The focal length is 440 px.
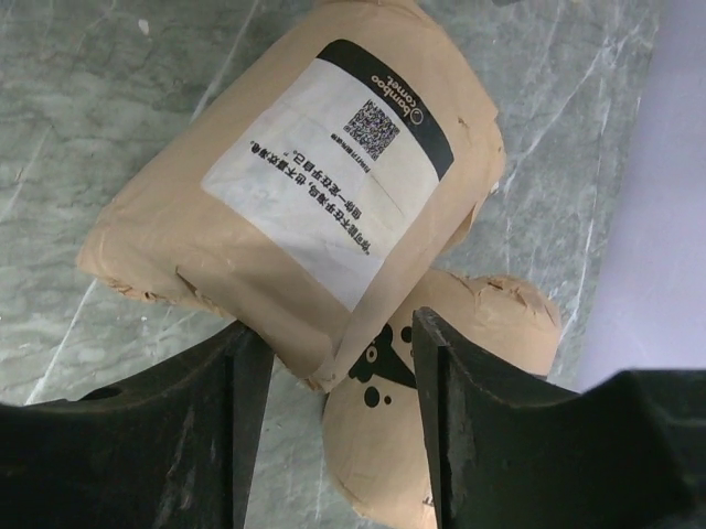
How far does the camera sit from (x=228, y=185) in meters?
0.123

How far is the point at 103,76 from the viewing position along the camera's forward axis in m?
0.171

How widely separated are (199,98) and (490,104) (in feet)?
0.414

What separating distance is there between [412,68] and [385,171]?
0.035 meters

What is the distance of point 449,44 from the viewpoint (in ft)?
0.478

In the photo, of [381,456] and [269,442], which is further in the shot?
[269,442]

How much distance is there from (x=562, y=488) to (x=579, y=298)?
0.425m

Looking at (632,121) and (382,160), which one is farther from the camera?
(632,121)

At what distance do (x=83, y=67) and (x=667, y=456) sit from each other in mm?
209

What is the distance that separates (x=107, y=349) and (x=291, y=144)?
5.36 inches

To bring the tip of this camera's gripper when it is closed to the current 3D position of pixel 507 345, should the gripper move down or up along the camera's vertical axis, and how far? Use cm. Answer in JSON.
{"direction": "down", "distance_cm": 2.1}

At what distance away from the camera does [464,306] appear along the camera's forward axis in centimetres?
19.7

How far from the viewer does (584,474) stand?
0.163 feet

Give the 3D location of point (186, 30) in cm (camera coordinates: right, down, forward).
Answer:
(-7.5, -10.0, 18.5)

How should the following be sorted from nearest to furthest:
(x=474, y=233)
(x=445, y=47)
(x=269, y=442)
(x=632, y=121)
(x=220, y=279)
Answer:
(x=220, y=279) → (x=445, y=47) → (x=269, y=442) → (x=474, y=233) → (x=632, y=121)

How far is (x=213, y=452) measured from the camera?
8.4 centimetres

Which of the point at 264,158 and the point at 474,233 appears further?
the point at 474,233

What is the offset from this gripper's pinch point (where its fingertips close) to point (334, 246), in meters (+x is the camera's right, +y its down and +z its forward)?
(-0.005, -0.021, -0.019)

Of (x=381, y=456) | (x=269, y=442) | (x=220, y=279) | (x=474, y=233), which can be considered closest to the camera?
(x=220, y=279)

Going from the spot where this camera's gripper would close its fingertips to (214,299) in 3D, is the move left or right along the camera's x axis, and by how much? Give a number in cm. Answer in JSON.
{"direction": "left", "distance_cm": 3.9}

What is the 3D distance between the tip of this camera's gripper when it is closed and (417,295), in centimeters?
6.5

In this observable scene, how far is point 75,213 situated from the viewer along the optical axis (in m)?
0.175

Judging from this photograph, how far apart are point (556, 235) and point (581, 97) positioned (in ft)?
0.388

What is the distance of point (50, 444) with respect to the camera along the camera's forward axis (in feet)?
0.142

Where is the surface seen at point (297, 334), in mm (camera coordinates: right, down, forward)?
(-19, 22, 128)

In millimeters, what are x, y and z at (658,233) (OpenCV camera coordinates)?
(311, -30, 450)

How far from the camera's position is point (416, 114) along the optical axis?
13.9 centimetres
